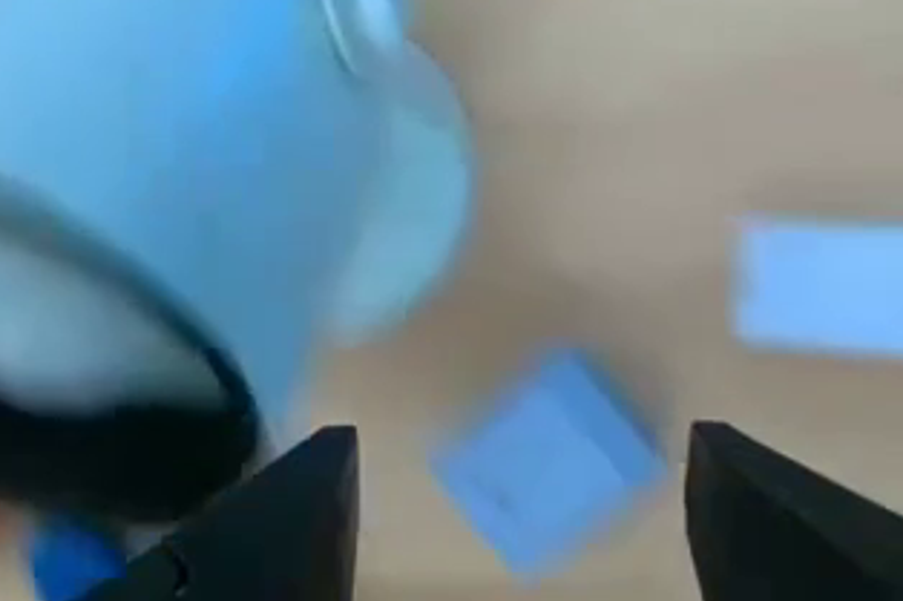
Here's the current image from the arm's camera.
width of the lavender block in scene: 2.4 in
the lavender block camera distance: 10.7 in
